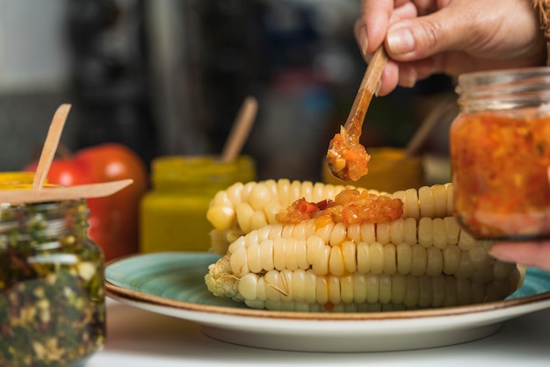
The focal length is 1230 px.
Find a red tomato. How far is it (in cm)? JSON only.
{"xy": [112, 207], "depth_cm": 83.3}
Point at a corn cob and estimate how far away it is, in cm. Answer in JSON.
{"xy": [353, 257], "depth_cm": 57.5}
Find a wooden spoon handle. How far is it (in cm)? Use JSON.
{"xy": [365, 92], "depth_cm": 61.0}
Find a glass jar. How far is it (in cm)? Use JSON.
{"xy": [185, 200], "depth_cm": 78.0}
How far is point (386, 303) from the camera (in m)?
0.584
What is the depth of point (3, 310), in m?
0.506
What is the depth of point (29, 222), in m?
0.513
